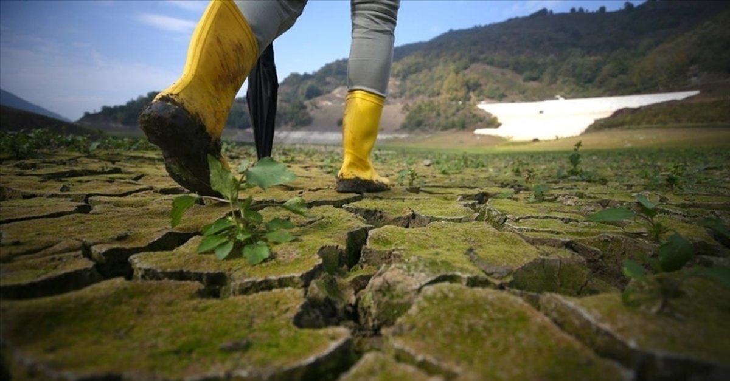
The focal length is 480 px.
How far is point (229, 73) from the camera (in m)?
0.94
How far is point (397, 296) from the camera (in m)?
0.61
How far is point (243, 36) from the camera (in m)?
0.95
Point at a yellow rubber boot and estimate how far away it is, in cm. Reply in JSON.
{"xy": [361, 143], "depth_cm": 127.4}
